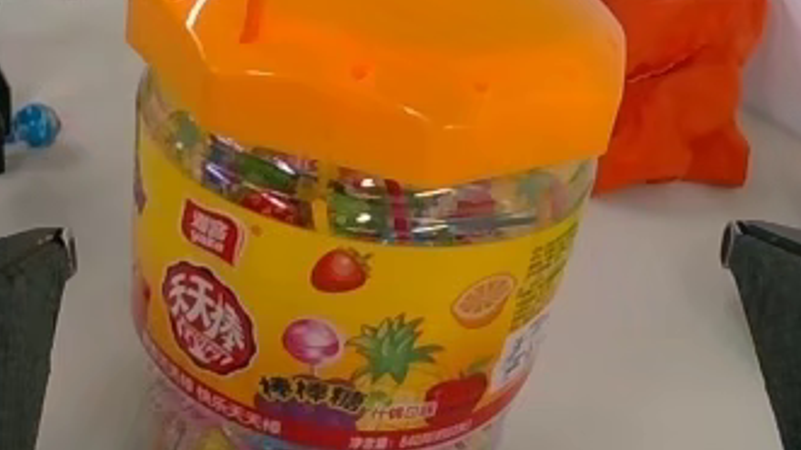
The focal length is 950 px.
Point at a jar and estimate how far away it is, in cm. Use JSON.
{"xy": [356, 223], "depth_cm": 25.3}
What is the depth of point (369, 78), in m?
0.236
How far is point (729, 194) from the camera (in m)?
0.634
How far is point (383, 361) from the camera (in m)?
0.277
